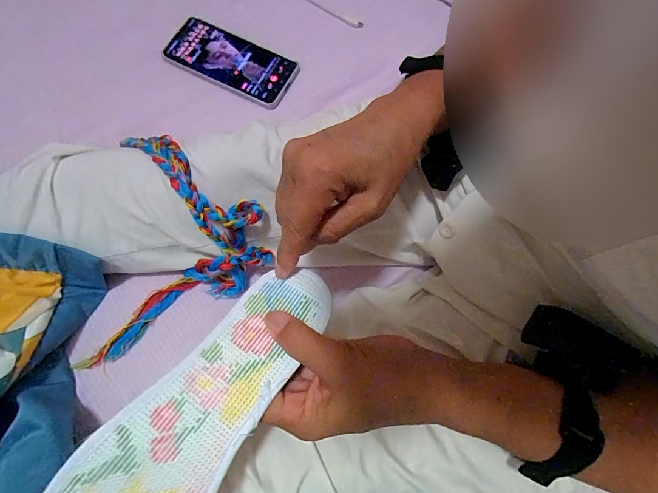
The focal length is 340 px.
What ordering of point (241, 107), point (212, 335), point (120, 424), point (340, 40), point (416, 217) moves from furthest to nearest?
1. point (340, 40)
2. point (241, 107)
3. point (416, 217)
4. point (212, 335)
5. point (120, 424)

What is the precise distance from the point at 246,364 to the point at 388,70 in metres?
0.420

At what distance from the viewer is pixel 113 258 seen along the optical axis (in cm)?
33.2

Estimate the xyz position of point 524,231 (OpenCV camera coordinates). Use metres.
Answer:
(0.168, -0.013, 0.293)

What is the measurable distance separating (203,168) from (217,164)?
0.014 metres

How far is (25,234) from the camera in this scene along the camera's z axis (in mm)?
306

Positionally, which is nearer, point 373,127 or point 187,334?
point 373,127

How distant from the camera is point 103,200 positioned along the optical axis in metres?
0.320

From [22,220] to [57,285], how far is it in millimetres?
69

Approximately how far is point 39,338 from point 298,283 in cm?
24.1

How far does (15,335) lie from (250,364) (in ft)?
0.775

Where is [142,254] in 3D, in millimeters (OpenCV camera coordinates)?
(-184, 8, 338)

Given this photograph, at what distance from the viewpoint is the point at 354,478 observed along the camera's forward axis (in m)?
0.240

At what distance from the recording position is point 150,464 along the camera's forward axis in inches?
7.31

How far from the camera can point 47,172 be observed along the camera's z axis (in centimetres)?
31.8

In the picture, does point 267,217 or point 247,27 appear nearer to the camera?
point 267,217

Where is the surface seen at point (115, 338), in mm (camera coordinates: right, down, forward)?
(-207, 89, 332)

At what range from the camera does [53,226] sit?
0.310m

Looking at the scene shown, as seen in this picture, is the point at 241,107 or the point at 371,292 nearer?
the point at 371,292

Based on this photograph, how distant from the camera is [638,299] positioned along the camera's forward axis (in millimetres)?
196

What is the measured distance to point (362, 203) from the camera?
0.703 feet

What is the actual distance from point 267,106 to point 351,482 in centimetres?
40.4

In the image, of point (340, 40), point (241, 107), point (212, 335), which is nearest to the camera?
point (212, 335)
